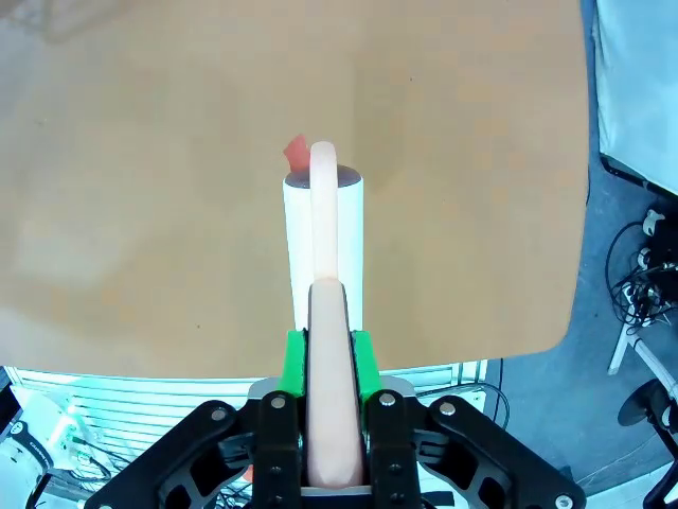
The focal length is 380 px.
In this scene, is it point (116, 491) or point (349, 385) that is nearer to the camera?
point (116, 491)

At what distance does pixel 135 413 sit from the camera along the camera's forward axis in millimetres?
654

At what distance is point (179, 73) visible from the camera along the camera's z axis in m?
0.331

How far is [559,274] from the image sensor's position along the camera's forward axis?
402 mm

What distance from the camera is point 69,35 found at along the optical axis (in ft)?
1.006

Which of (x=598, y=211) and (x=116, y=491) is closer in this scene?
(x=116, y=491)

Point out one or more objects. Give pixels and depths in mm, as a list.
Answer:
- lint roller (323,244): 172 mm

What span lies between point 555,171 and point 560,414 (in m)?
1.676

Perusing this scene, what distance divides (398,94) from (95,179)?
347 millimetres

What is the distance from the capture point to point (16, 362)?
517 mm

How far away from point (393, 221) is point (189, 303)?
257 millimetres

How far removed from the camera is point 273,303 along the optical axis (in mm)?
431

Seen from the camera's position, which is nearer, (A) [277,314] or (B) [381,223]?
(B) [381,223]

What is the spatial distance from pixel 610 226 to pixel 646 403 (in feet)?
3.699

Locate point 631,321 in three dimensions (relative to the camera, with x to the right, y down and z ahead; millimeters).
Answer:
(1267, 262, 1312)

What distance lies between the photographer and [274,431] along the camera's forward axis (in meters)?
0.098

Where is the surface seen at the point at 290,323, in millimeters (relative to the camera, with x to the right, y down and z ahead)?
(-56, 73, 440)

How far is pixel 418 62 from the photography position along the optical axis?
1.055 ft
